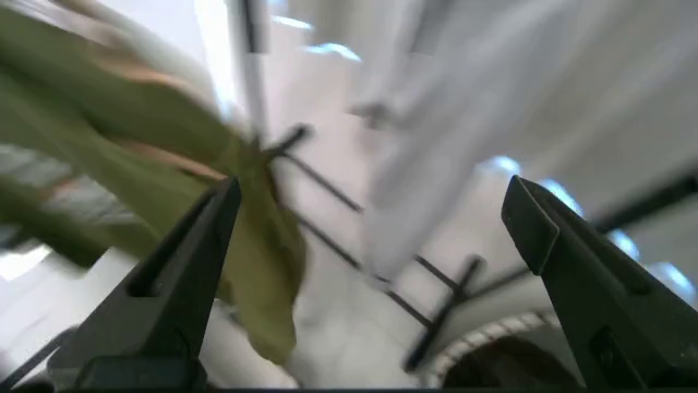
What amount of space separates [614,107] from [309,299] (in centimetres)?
97.5

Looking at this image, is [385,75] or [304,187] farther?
[304,187]

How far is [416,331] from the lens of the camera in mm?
992

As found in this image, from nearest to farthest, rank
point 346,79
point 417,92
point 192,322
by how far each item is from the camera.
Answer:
1. point 192,322
2. point 417,92
3. point 346,79

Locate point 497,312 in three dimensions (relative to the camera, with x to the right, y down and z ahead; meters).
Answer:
(0.448, 0.350, 1.050)

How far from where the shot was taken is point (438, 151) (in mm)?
370

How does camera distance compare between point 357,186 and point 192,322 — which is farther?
point 357,186

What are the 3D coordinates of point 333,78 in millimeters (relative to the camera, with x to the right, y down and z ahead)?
(-59, -461, 1384)

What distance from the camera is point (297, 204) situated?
1.121m

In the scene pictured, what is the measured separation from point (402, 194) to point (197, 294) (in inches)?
16.17

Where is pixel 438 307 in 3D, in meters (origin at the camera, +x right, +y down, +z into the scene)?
(0.265, 0.325, 1.029)

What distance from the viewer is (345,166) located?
3.968ft

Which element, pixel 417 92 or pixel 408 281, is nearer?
pixel 417 92

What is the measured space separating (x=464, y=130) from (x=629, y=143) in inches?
37.48

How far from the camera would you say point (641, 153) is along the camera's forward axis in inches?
38.64

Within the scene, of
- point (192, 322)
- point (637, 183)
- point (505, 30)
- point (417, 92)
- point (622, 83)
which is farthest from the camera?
point (637, 183)

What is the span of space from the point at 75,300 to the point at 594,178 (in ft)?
5.107

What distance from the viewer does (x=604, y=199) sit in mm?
1152

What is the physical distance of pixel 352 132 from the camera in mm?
1278

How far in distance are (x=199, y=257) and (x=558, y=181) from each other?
1377 millimetres

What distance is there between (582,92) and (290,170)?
882 millimetres

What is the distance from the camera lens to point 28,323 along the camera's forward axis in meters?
0.866

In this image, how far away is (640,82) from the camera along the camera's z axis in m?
0.856
